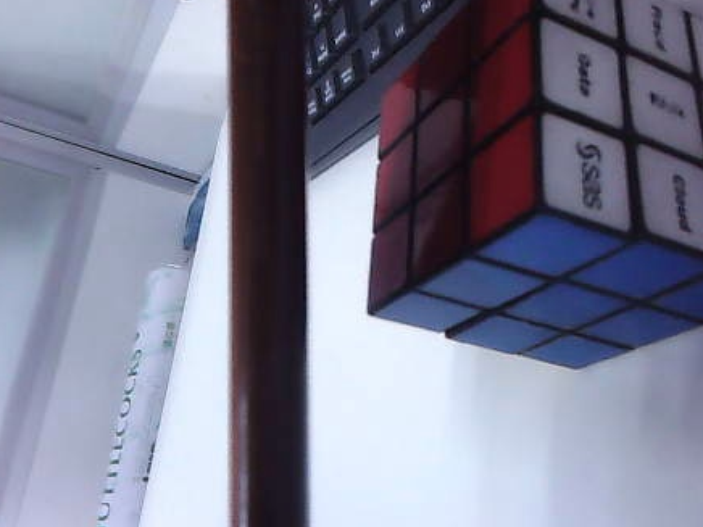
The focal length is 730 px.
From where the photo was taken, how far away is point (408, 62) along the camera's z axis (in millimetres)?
278

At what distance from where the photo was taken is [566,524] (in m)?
0.17

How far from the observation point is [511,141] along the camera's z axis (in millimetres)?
120

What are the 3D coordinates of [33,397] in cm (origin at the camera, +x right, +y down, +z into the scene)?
(-31.0, 13.0, 71.6)

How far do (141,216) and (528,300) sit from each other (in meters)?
0.71

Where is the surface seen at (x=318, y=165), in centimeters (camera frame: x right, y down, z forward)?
(-1.7, -5.1, 37.8)

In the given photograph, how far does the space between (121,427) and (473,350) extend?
0.50m

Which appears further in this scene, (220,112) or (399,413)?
(220,112)

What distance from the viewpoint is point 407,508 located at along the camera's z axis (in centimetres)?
24.0

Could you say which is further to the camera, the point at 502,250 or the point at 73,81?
the point at 73,81

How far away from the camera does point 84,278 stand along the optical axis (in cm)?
75.7

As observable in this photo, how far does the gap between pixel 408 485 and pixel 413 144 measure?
0.13m

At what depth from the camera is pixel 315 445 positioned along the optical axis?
12.59 inches

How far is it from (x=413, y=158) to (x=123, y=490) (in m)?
0.55

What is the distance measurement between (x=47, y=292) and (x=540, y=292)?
27.50 inches

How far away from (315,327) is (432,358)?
0.12 metres

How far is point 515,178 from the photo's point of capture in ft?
0.38

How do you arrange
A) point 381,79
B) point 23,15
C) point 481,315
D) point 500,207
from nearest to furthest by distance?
point 500,207 < point 481,315 < point 381,79 < point 23,15

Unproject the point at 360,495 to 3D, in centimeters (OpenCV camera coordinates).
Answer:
(0.3, 8.6, 27.1)

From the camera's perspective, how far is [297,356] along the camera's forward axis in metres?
0.10

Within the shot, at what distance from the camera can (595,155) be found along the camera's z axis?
119 millimetres

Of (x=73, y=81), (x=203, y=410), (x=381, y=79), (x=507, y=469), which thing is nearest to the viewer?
(x=507, y=469)
